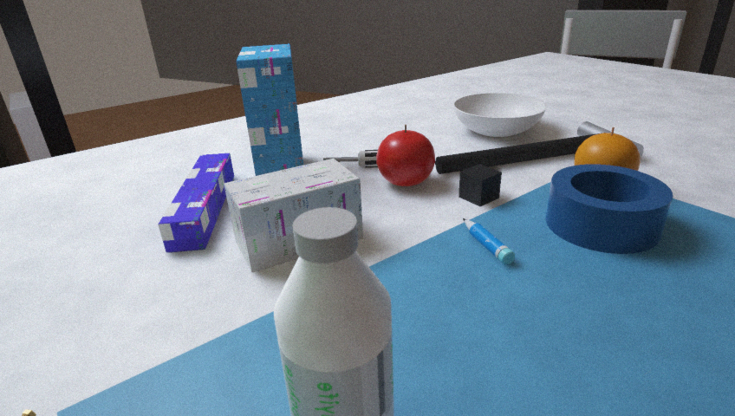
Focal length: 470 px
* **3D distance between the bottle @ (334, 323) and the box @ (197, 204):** 36 cm
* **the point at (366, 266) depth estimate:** 23 cm
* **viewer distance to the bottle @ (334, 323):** 22 cm
